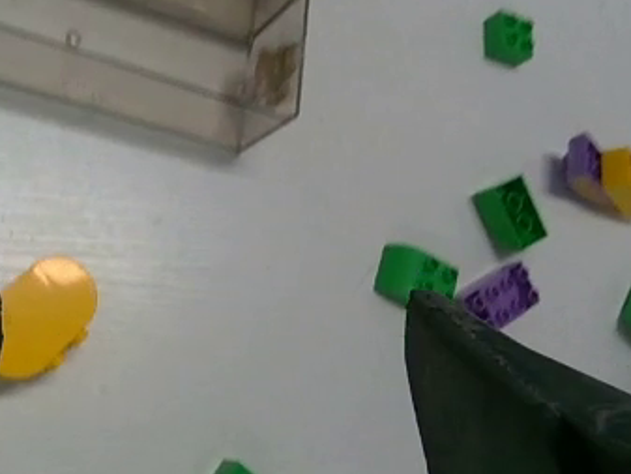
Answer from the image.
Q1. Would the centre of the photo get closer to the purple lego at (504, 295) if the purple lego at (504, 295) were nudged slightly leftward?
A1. Yes

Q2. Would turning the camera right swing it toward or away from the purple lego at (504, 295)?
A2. Toward

